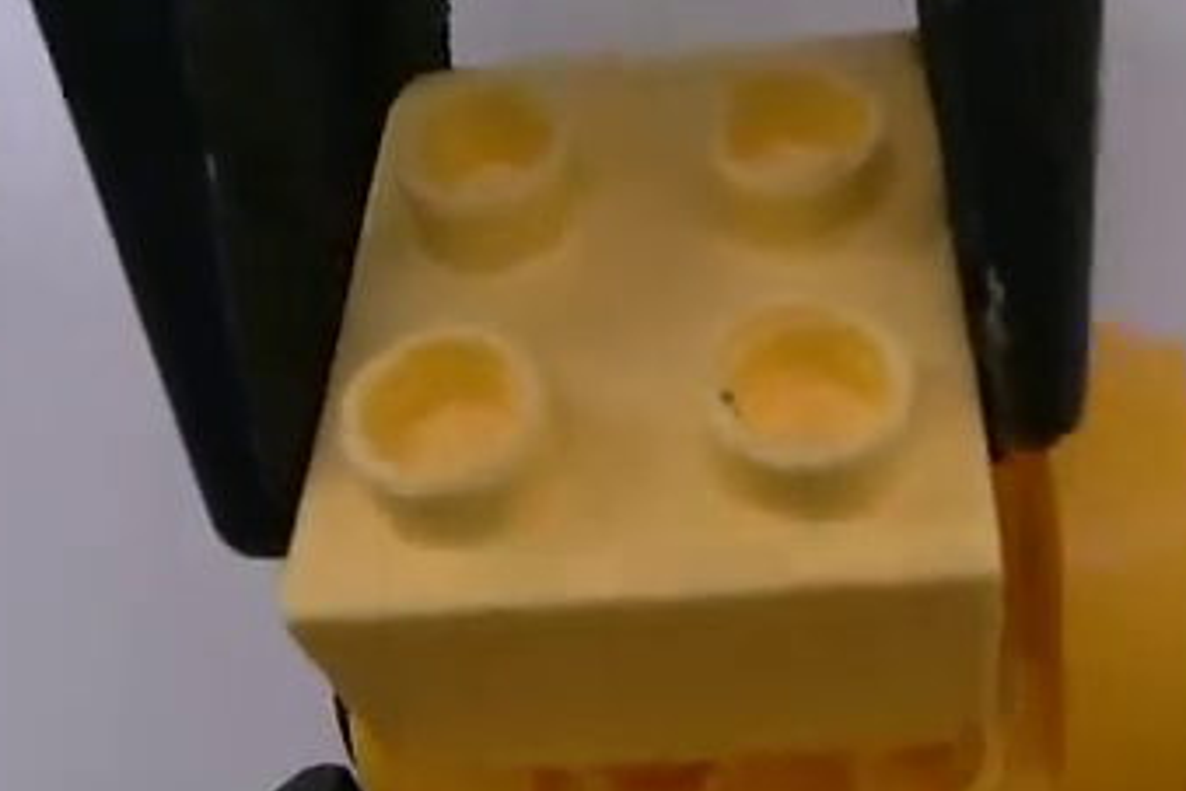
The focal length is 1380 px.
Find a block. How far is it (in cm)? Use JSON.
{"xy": [645, 498], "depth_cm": 6.4}
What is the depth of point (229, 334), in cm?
6.6
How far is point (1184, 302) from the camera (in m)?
0.14
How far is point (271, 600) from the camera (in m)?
0.12
